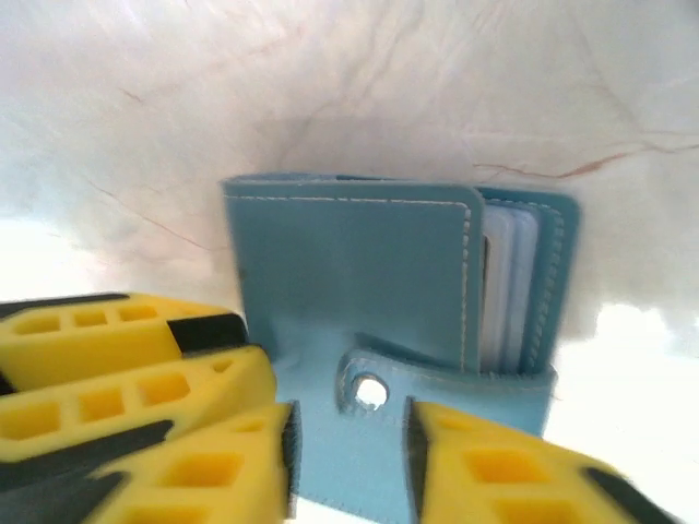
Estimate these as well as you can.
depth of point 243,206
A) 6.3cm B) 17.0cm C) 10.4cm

C

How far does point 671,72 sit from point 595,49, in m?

0.013m

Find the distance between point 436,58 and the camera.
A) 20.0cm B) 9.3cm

B

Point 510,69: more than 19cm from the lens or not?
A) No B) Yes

A

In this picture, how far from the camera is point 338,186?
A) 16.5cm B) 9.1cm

B

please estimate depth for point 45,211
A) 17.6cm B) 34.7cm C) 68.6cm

A

